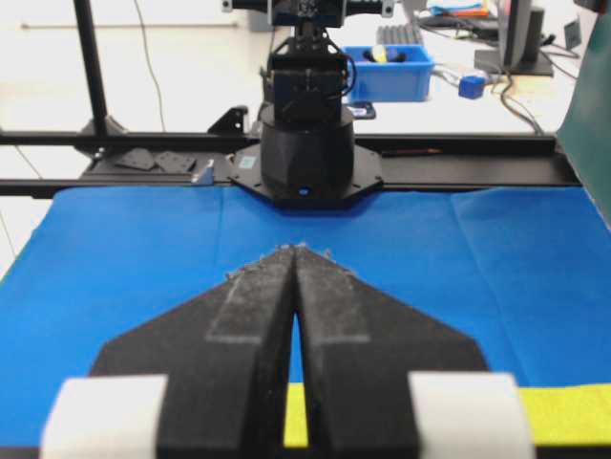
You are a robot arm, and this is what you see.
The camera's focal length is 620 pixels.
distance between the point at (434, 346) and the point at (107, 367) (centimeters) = 4.4
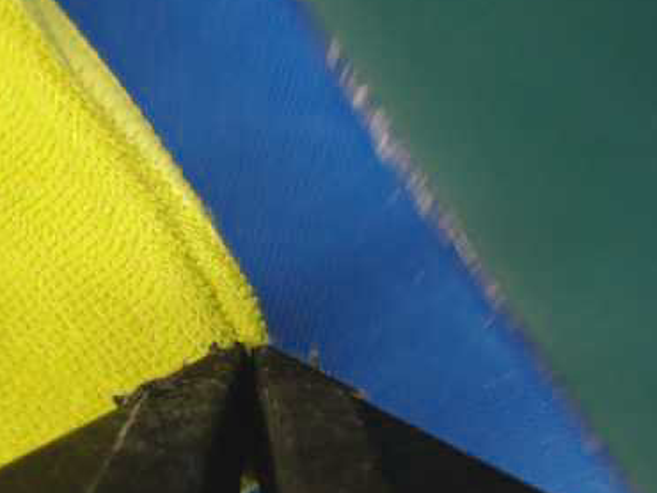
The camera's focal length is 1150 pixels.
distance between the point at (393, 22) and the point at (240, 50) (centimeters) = 3.4
